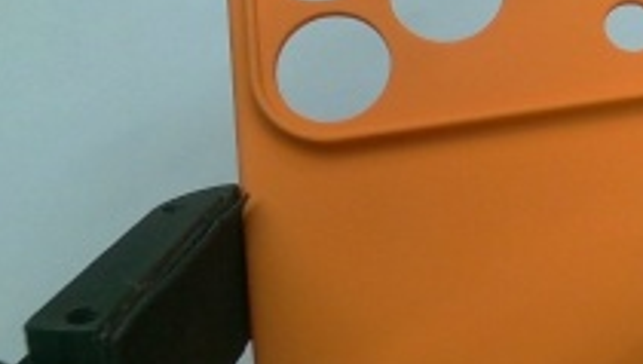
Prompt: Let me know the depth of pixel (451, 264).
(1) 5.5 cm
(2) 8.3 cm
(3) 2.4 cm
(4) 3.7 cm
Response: (2)

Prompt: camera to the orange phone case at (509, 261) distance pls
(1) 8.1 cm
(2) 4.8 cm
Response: (1)

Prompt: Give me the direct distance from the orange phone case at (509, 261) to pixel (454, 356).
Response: 1.4 cm

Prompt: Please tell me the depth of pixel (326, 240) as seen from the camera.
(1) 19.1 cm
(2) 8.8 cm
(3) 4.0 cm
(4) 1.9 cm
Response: (2)

